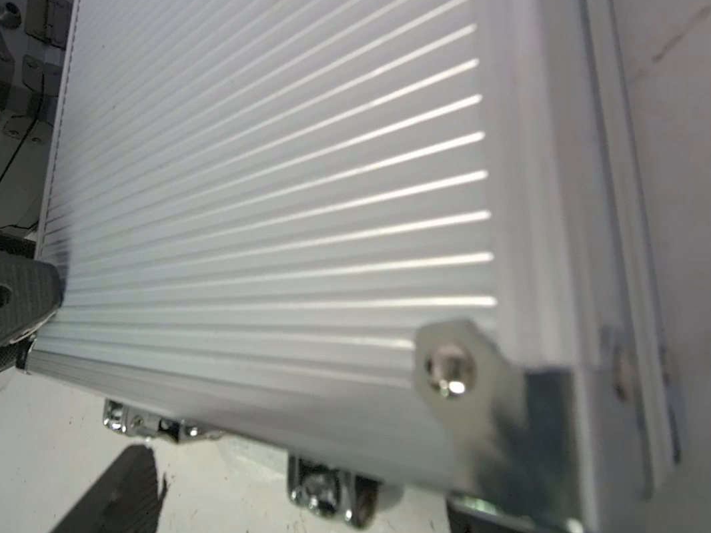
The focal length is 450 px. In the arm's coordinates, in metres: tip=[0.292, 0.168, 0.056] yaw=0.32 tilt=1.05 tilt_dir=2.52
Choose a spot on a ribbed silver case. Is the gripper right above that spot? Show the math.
Ribbed silver case: pixel (341, 152)
Going straight down, the gripper lands at: (410, 449)
Error right in the image ≈ 0.030 m, after correcting for the viewing angle (in raw pixels, the point is left of the landing spot)
Error up in the image ≈ 0.052 m
Image right, in the arm's axes = (cos(yaw), sin(yaw)) = (cos(0.32), sin(0.32)) = (0.949, 0.315)
Image up, in the arm's axes = (-sin(yaw), cos(yaw)) = (-0.315, 0.949)
Move = error right * image right + error up * image up = 0.030 * (0.949, 0.315) + 0.052 * (-0.315, 0.949) = (0.012, 0.059) m
Target = tip + move = (0.292, 0.168) + (0.012, 0.059) = (0.304, 0.227) m
Length of the move = sqrt(0.012^2 + 0.059^2) = 0.060 m
Lined up (within 0.02 m)? 0.060 >= 0.02, so no
